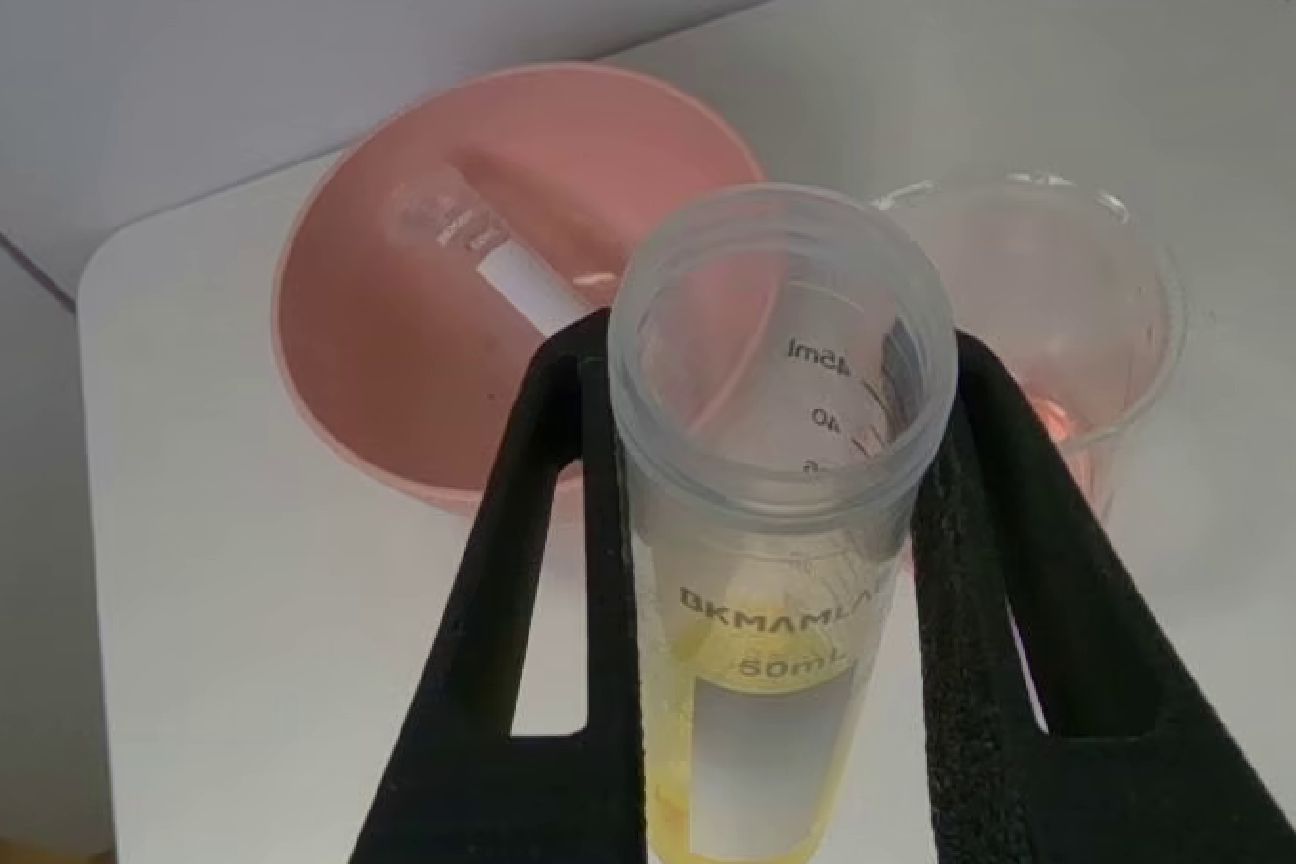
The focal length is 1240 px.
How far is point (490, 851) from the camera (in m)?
0.072
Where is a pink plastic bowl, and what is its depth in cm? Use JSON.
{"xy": [583, 144], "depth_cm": 40.5}
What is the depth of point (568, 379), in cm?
12.0
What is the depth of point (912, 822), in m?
0.344
